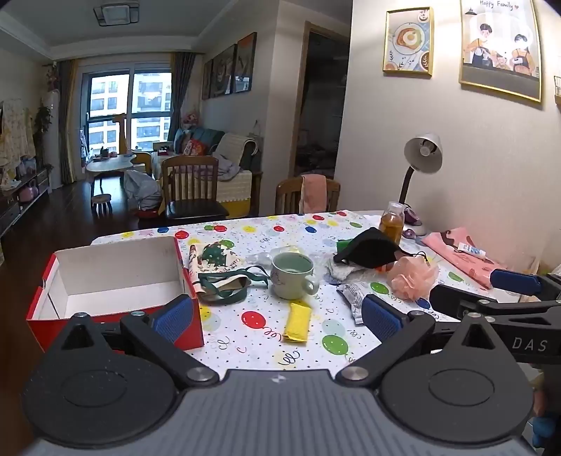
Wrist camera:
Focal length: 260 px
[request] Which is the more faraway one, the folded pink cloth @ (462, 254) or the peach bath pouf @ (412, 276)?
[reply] the folded pink cloth
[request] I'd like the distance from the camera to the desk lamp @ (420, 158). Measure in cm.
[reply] 76.6 centimeters
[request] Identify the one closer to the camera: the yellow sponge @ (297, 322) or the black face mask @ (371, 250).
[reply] the yellow sponge
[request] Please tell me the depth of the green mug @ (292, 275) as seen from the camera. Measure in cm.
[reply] 48.9 centimeters
